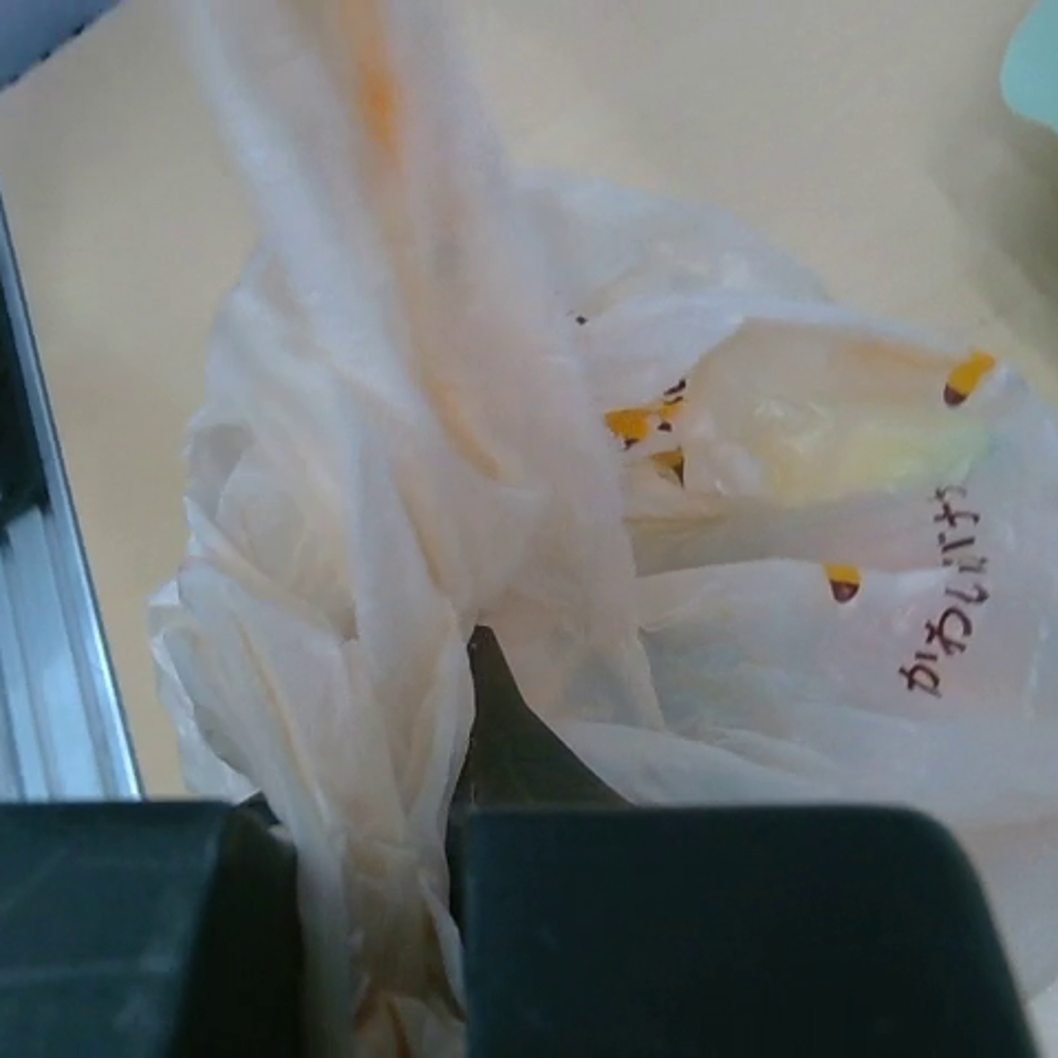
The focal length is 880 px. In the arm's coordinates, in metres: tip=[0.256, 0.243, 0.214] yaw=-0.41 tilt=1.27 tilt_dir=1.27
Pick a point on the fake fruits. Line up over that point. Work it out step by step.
Fake fruits: pixel (821, 430)
Spot straight below the gripper: (646, 771)
Gap right in the picture: about 0.069 m
Gap up in the picture: about 0.077 m
Picture right, in the arm's axes = (cos(yaw), sin(yaw)) = (cos(-0.41), sin(-0.41)) = (0.917, -0.399)
Picture up, in the arm's axes = (-sin(yaw), cos(yaw)) = (0.399, 0.917)
Move = gap right * picture right + gap up * picture up = 0.069 * (0.917, -0.399) + 0.077 * (0.399, 0.917) = (0.094, 0.043) m
Target = tip + move = (0.256, 0.243) + (0.094, 0.043) = (0.350, 0.286) m
Length of the move = sqrt(0.094^2 + 0.043^2) = 0.103 m
Lined up before the move (within 0.02 m)? 0.103 >= 0.02, so no
